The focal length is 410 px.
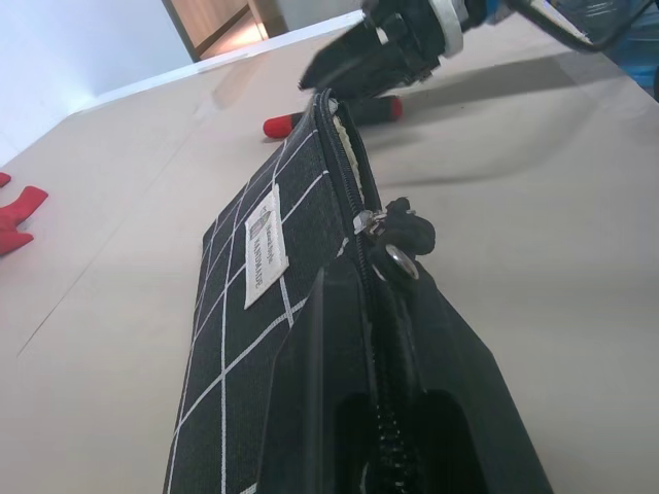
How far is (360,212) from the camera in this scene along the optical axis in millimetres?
105

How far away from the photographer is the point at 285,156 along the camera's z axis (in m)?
0.176

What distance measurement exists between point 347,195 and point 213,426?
8.8 centimetres

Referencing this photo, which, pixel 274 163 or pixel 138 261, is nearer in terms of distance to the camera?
pixel 274 163

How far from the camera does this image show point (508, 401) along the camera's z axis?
6.1 centimetres

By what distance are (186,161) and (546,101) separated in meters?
0.308

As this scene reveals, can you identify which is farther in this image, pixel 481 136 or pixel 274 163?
pixel 481 136

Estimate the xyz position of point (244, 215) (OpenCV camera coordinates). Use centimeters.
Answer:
(-4.1, -1.6, 19.7)

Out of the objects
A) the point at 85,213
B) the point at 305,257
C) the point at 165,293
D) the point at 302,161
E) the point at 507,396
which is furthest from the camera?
the point at 85,213

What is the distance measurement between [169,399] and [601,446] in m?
0.168

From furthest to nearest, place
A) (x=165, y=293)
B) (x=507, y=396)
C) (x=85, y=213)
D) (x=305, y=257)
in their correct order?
1. (x=85, y=213)
2. (x=165, y=293)
3. (x=305, y=257)
4. (x=507, y=396)

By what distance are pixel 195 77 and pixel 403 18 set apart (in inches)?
20.96

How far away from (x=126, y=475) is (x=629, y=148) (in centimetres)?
28.1

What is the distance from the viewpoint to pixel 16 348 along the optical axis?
26.2 centimetres

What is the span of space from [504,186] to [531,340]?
0.098m

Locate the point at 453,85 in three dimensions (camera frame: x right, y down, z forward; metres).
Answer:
(0.097, -0.129, 0.320)

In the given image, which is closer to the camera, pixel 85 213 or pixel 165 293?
pixel 165 293

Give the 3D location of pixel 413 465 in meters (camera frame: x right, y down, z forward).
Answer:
(0.012, 0.032, 0.060)

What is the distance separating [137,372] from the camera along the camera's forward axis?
20.6 centimetres

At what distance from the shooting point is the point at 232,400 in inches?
5.22

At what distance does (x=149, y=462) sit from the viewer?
0.165 meters

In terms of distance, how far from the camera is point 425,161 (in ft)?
0.841

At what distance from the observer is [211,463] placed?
0.126m
